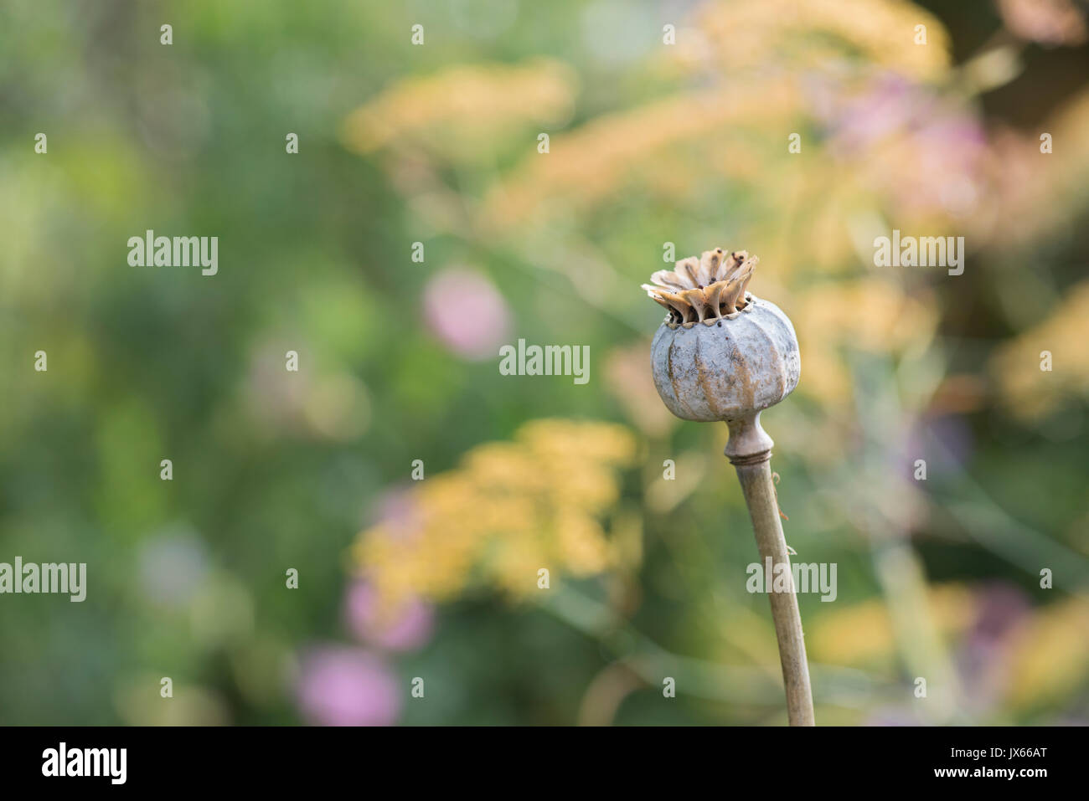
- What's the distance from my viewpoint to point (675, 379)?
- about 344mm
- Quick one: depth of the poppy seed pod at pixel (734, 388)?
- about 341mm
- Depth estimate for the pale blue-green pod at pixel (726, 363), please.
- about 339mm
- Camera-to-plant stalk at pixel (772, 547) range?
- about 313mm
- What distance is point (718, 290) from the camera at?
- about 346mm
